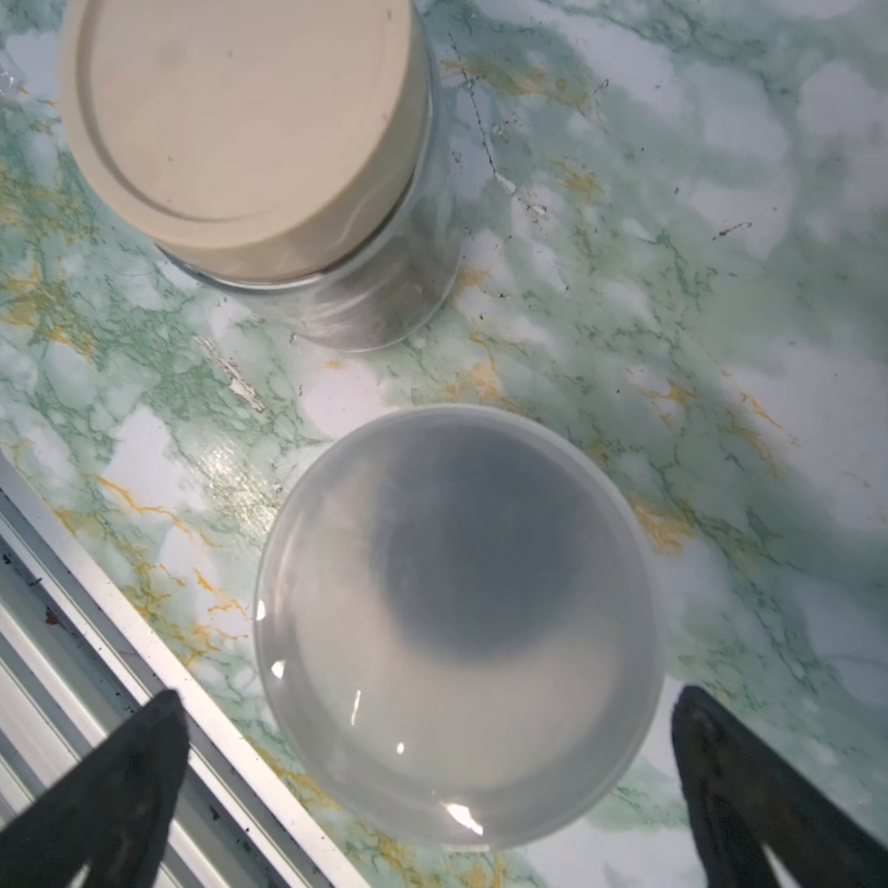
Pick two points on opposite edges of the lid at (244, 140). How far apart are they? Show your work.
True size ≈ 7.5 cm
Opposite edges: (68, 140), (419, 140)
Size in the image = 419 − 68 = 351 px
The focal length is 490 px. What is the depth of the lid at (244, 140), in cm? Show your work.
Depth = focal length × true size ÷ size in the image = 490 × 7.5 ÷ 351 = 10.5 cm
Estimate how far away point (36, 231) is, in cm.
23.4
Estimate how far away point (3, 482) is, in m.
0.23
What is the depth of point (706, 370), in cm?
19.7
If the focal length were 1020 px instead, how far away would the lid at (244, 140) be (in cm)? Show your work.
Depth = focal length × true size ÷ size in the image = 1020 × 7.5 ÷ 351 = 21.8 cm
